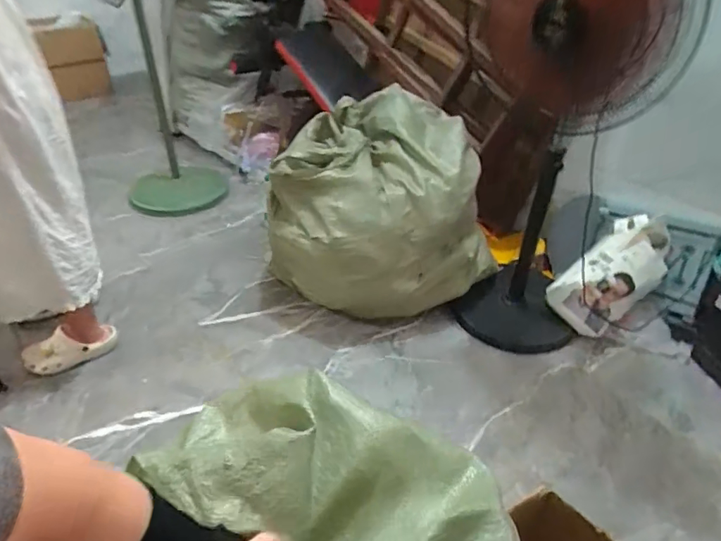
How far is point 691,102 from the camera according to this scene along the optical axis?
133.9cm

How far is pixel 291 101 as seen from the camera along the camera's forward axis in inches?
88.16

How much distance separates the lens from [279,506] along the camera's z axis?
56.1cm

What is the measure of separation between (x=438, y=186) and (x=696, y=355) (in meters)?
0.931

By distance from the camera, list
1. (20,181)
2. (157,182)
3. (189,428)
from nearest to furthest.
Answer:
(189,428)
(20,181)
(157,182)

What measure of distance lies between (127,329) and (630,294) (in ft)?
5.245

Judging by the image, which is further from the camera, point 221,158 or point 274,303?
point 221,158

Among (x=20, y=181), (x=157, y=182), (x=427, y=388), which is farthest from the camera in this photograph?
(x=157, y=182)

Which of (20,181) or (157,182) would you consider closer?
(20,181)

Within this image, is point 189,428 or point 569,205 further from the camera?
point 569,205

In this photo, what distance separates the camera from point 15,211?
114.5cm

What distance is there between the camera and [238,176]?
7.738ft

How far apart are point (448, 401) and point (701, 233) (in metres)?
0.950

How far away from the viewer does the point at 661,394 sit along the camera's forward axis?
1448mm

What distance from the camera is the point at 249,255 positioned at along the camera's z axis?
193.1 cm

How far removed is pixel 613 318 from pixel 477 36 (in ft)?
3.275

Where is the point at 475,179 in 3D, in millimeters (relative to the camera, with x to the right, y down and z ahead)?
(345, -273, 1510)

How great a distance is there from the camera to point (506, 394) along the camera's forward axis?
1398mm

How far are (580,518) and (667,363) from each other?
0.963 m

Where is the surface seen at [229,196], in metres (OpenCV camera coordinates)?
(-0.595, -0.339, 2.300)

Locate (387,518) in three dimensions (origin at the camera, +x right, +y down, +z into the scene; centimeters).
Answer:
(3.3, 30.0, 60.9)

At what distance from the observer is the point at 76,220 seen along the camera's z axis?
4.277 feet

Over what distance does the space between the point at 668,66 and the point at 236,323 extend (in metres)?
1.325
